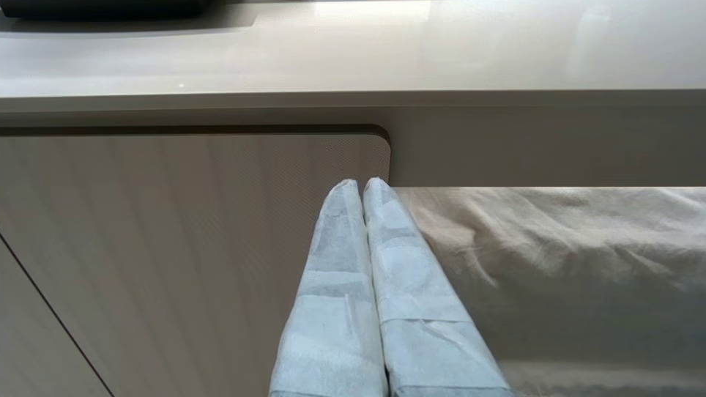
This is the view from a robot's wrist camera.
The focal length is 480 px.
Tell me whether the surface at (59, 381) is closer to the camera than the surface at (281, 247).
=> no
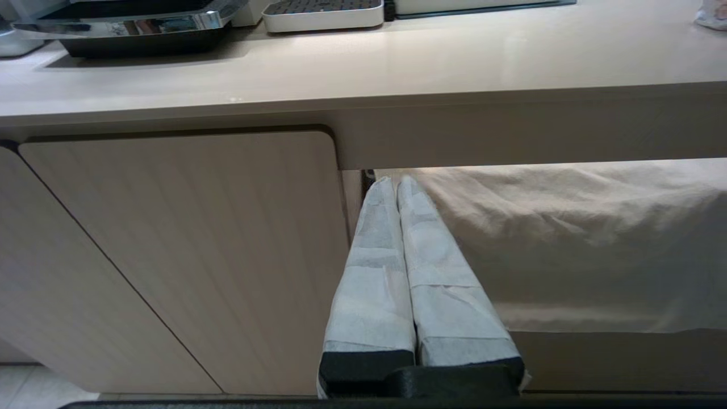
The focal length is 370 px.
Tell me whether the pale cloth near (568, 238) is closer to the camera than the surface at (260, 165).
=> no
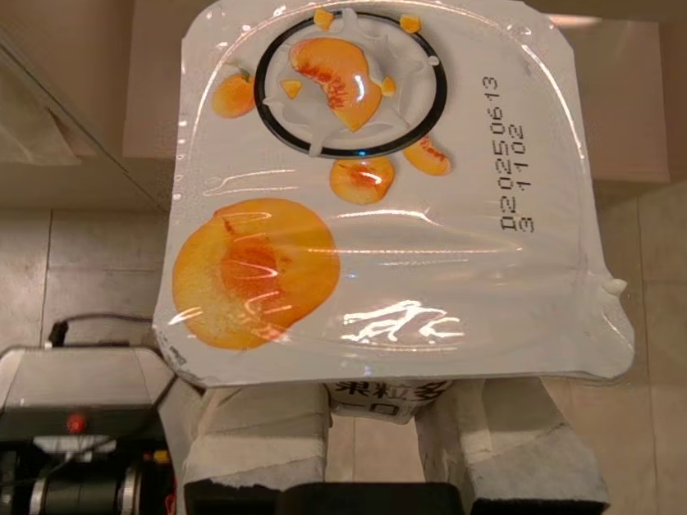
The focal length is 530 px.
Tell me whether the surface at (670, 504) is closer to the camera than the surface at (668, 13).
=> no
